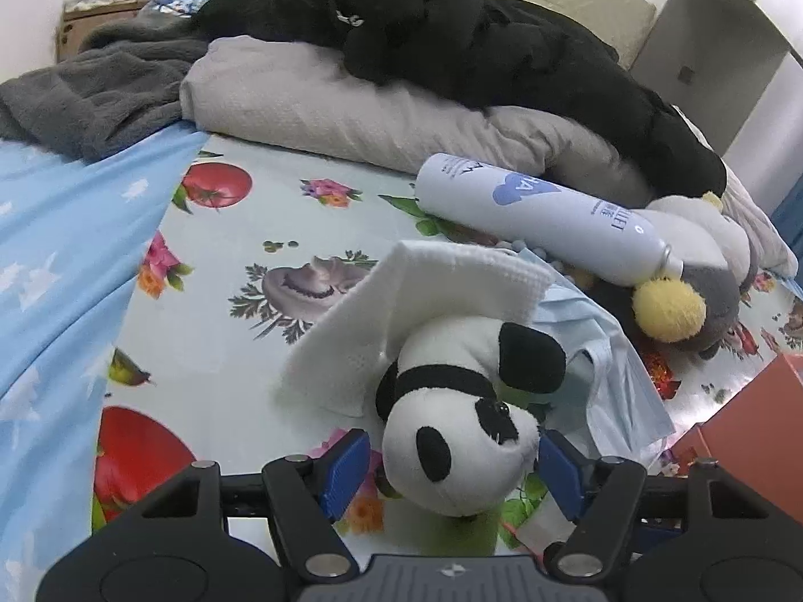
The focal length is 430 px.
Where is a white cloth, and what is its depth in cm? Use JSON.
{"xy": [422, 280], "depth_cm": 18.1}
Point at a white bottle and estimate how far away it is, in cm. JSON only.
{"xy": [581, 229], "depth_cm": 30.8}
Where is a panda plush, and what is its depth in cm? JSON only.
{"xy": [457, 448], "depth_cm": 15.6}
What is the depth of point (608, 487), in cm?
8.4
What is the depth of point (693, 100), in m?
1.717
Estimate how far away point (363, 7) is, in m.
0.386
